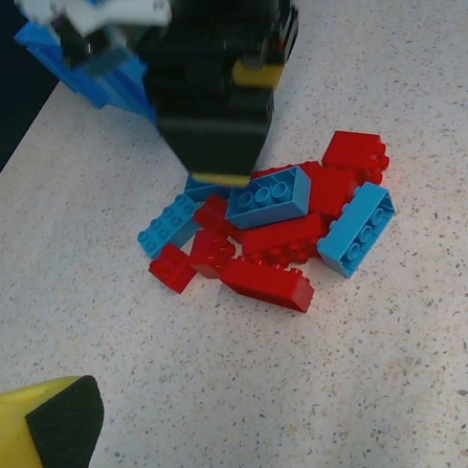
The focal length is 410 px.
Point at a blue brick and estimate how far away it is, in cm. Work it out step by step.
Location: (353, 235)
Opposite edges: (330, 266), (384, 188)
Apparent size = √((384 - 330)² + (266 - 188)²) = 95 px
True size ≈ 6.7 cm
Depth = focal length × true size / apparent size = 410 × 6.7 / 95 = 28.9 cm
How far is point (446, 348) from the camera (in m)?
0.256
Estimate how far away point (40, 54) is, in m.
0.474
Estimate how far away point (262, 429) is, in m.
0.278
